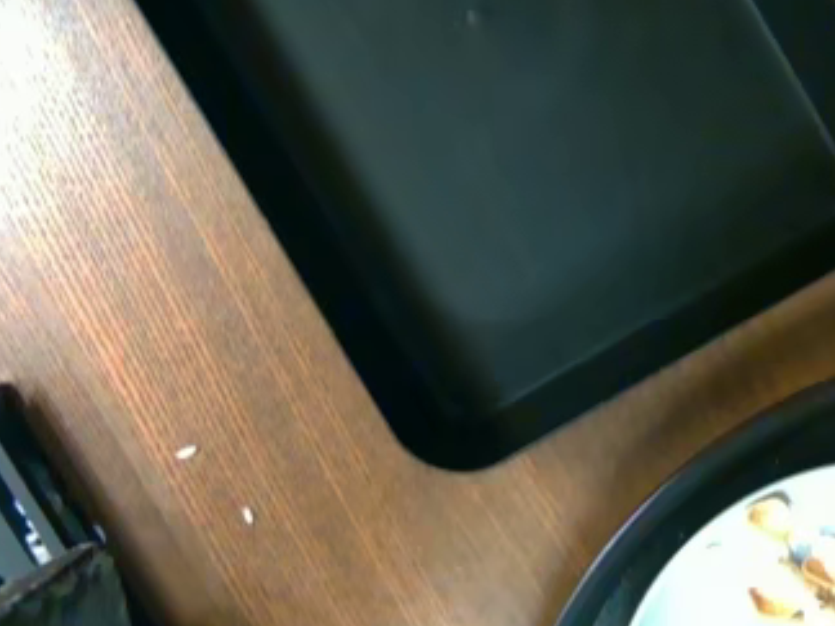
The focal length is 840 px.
Robot, how far are your fingertips from the plate at [694, 619] (inches)? -> 8.9
How far should the end effector advance along its axis to be level with the shallow black tray at [511, 42] (inches)? -> 9.1
Give me the in-plane correction for aiming the gripper at the shallow black tray at [511, 42]. Use inches. -> 0.4 to the left and 0.8 up
